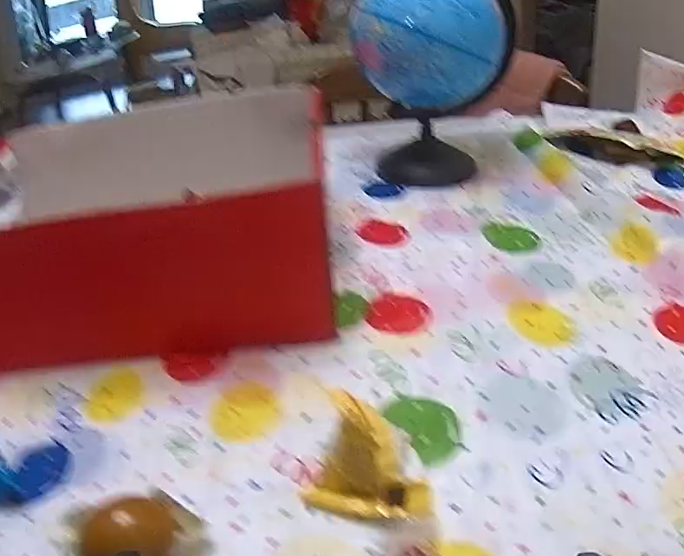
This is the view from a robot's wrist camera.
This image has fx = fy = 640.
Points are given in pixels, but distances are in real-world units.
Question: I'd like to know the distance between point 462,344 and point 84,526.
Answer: 233 millimetres

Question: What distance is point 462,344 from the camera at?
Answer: 376 millimetres

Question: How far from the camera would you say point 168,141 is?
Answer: 524 millimetres

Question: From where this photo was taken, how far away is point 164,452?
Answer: 314 millimetres

